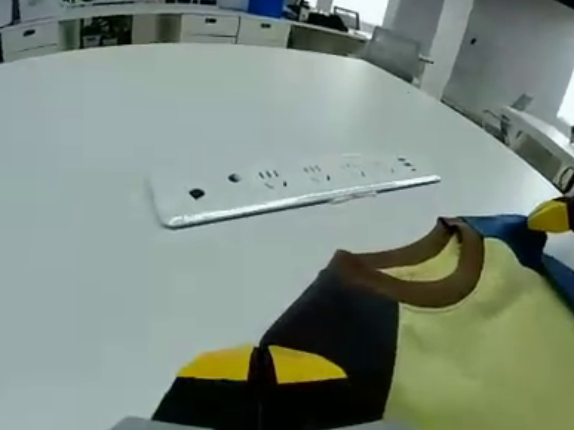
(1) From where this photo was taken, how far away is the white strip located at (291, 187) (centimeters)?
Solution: 24
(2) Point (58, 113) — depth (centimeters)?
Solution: 26
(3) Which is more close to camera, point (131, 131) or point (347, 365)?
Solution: point (347, 365)
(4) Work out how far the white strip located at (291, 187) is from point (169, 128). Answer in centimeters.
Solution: 13
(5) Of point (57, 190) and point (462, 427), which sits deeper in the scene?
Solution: point (57, 190)
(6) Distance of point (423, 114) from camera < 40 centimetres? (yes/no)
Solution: No.
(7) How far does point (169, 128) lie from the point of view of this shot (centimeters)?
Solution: 27
